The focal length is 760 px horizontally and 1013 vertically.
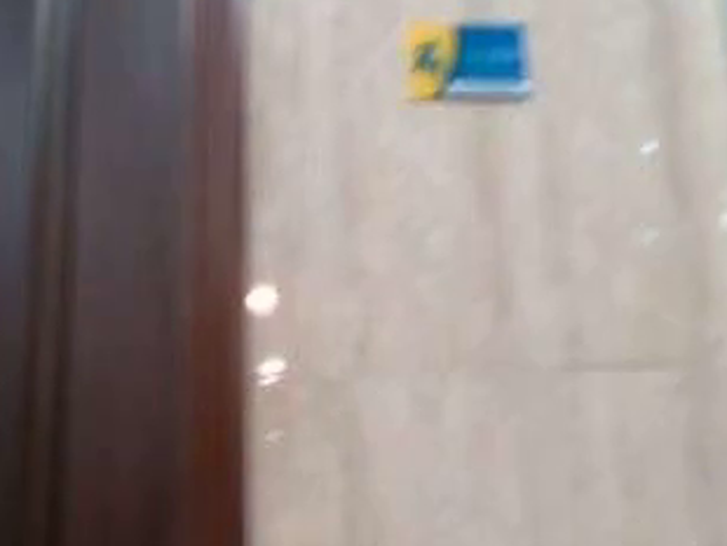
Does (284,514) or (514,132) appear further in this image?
(514,132)

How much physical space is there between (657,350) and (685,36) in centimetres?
26.1

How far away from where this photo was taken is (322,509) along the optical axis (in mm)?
656

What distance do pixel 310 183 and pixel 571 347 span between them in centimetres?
27.1

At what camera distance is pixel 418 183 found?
2.424ft

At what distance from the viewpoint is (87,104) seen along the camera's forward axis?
0.838 metres

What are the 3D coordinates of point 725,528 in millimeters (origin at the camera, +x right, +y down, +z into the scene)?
(328, 174, 676)

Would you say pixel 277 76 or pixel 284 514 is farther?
pixel 277 76

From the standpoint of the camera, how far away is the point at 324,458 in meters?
0.667

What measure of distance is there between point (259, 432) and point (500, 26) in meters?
0.392

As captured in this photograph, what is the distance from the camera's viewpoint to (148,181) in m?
0.821

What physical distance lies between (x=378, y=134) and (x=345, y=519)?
0.917 ft

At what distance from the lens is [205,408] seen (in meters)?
0.654

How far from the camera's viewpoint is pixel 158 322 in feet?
2.572

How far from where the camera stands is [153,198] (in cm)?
81.6

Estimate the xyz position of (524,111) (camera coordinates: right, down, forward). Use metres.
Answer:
(0.158, -0.120, 0.766)

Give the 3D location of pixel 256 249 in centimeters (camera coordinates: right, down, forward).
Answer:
(-10.1, -1.6, 71.1)

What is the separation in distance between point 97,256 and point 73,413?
0.126 m

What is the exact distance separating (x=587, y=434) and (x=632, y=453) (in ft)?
0.141

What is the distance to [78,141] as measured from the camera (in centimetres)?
82.7
